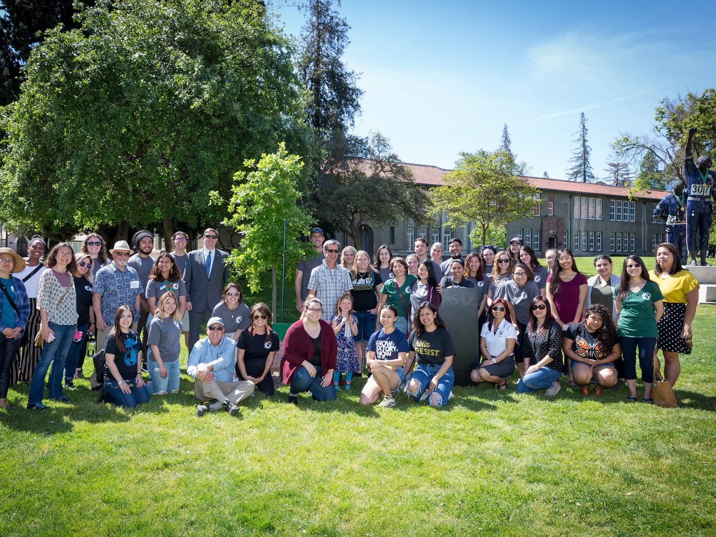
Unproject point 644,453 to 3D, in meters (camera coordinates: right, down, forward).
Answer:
(2.62, 1.69, 4.62)

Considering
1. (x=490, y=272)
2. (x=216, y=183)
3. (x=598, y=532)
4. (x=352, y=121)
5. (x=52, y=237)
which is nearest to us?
(x=598, y=532)

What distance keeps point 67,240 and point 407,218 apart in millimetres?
17301

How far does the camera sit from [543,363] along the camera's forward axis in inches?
258

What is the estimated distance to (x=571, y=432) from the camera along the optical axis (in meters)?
5.16

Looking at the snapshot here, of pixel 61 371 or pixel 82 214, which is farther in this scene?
pixel 82 214

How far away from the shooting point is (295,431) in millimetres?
5067

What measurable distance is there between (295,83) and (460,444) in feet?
52.9

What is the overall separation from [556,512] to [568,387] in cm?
367

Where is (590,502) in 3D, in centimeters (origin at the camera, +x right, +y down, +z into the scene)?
(173, 174, 375)

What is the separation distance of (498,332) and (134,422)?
4739 millimetres

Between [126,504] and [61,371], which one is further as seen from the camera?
[61,371]

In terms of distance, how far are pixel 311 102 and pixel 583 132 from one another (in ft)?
213

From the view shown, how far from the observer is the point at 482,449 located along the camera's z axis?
4667mm

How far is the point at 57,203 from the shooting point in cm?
1542

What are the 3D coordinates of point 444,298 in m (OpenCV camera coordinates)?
(1.23, 0.43, 7.10)

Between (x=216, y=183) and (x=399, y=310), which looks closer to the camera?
(x=399, y=310)

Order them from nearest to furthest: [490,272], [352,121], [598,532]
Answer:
[598,532] < [490,272] < [352,121]

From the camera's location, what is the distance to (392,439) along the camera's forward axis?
16.1 ft

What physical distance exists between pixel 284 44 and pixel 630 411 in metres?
15.9

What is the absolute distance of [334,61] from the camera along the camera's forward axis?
3014 cm

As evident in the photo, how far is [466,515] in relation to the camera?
11.6 ft

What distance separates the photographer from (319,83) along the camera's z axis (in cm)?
2995
